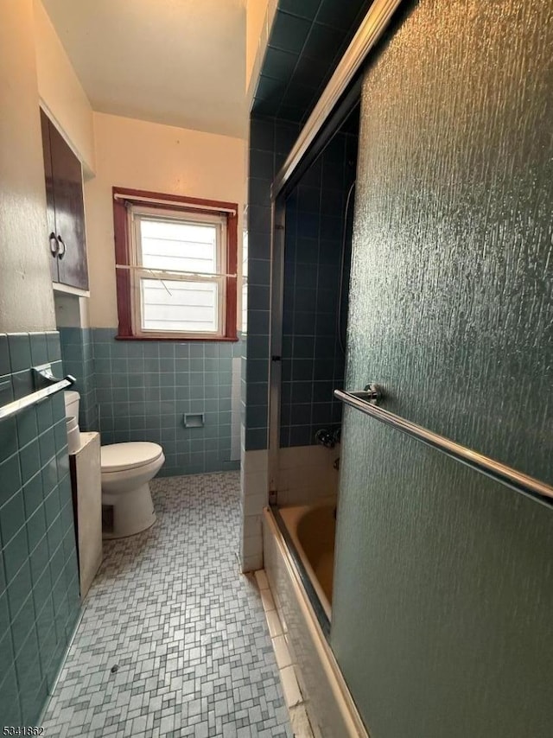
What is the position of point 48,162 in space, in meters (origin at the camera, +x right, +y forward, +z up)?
(-1.05, 1.36, 0.95)

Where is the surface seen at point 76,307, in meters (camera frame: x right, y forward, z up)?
(-1.27, 1.88, 0.39)

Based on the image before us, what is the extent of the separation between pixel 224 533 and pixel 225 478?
646 mm

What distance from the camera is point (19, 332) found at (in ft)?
2.70

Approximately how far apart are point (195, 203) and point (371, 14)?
1796 mm

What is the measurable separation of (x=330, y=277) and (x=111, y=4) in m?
1.49

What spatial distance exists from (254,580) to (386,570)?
1.15 m

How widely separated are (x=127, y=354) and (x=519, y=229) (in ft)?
7.55

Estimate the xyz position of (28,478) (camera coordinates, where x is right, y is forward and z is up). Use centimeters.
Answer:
(-72, 86, -32)

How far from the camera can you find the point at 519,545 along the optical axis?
34cm

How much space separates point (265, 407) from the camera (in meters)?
1.44

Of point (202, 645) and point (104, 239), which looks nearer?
point (202, 645)

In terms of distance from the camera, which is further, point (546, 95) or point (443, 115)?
point (443, 115)

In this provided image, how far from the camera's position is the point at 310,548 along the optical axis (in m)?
1.51

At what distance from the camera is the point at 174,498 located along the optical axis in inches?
83.0

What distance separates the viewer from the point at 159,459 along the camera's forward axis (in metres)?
1.83

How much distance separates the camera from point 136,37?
1408mm

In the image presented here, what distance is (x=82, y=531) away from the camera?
1.32 meters

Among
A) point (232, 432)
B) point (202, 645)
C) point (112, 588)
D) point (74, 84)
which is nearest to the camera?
point (202, 645)

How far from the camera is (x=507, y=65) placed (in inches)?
13.7

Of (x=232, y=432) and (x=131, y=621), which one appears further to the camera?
(x=232, y=432)

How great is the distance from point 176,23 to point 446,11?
157cm

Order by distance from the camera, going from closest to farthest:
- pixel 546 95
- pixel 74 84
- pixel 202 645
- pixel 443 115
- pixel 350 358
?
1. pixel 546 95
2. pixel 443 115
3. pixel 350 358
4. pixel 202 645
5. pixel 74 84
